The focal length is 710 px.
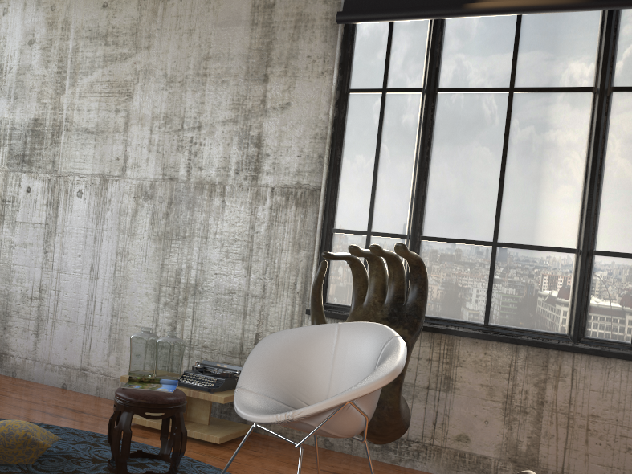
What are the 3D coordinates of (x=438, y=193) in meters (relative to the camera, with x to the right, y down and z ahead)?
(0.85, -0.30, 4.99)

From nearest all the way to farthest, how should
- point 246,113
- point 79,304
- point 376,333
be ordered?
point 376,333
point 246,113
point 79,304

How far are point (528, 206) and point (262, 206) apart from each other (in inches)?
75.5

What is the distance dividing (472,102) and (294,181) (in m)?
1.38

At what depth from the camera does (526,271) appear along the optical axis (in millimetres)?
4720

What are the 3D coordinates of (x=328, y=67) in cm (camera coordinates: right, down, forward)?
(9, -124, 528)

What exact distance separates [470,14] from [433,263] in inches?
65.4

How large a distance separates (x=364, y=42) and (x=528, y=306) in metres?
2.22

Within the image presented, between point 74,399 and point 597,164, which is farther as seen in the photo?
point 74,399

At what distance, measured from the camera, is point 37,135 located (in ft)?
20.9

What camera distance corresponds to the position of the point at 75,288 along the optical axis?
6.07 meters

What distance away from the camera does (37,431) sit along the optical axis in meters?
4.06

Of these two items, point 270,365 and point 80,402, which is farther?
point 80,402

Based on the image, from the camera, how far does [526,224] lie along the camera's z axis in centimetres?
474

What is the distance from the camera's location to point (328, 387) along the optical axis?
3.84 metres

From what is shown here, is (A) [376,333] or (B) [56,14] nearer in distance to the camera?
(A) [376,333]

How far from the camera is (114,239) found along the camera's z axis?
234 inches

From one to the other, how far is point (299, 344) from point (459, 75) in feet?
7.49

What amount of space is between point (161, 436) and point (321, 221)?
1.92 meters

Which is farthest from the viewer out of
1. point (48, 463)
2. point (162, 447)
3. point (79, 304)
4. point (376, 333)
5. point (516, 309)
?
point (79, 304)

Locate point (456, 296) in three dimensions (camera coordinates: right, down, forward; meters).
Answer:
(0.96, 0.41, 4.89)

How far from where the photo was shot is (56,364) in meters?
6.09

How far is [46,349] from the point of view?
6154mm
